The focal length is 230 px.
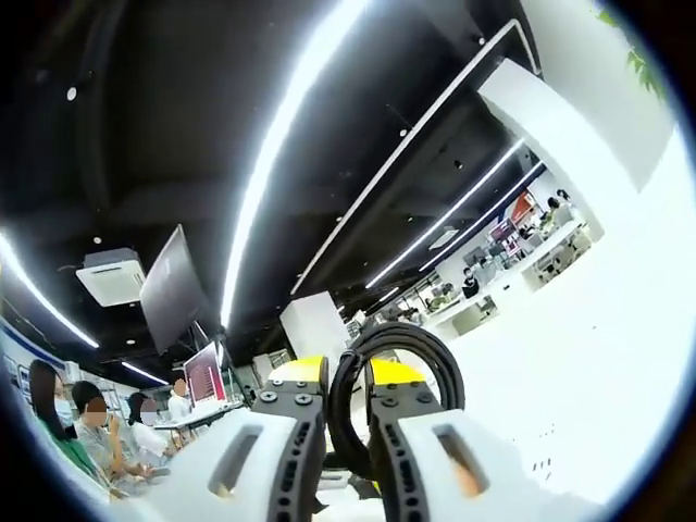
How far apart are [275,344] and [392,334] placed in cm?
576.5

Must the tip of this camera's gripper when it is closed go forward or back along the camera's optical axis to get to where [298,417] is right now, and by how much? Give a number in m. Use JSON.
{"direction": "back", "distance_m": 0.068}

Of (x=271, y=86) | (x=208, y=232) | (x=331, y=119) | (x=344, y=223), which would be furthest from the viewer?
(x=344, y=223)

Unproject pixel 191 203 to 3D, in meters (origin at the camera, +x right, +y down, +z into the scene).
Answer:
(-1.725, -0.619, 2.084)

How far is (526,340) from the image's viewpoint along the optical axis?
393mm

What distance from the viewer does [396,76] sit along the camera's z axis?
1.79 m

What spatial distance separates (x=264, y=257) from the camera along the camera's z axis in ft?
11.19

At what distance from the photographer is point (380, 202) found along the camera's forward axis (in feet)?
10.92

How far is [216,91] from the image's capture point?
131.6 centimetres

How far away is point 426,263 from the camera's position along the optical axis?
5154 millimetres

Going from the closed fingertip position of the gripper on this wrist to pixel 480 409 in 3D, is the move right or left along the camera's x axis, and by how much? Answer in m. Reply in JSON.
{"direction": "right", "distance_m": 0.213}

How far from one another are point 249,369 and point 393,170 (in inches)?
217.35

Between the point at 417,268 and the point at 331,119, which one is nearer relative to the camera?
the point at 331,119

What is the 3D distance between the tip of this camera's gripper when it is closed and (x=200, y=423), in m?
0.78

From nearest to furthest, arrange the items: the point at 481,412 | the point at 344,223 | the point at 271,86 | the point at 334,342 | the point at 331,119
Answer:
the point at 481,412, the point at 271,86, the point at 331,119, the point at 344,223, the point at 334,342

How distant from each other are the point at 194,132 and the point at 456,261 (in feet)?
17.38

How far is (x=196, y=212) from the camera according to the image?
2.20m

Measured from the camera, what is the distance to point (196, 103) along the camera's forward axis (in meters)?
1.30

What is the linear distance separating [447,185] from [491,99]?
1893 mm

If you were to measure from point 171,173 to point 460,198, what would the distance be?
4.70 meters

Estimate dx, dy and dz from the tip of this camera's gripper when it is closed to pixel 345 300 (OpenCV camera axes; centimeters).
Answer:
(-4.8, 91.7, 522.8)

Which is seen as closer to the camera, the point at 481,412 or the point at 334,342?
the point at 481,412

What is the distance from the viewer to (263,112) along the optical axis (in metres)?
1.70

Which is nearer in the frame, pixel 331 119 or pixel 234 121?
pixel 234 121

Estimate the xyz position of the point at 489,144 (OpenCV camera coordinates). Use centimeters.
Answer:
(239.4, -193.1, 293.7)

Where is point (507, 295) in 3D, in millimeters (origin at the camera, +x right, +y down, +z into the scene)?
(1557, 348, 1815)

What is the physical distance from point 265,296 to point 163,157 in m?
3.37
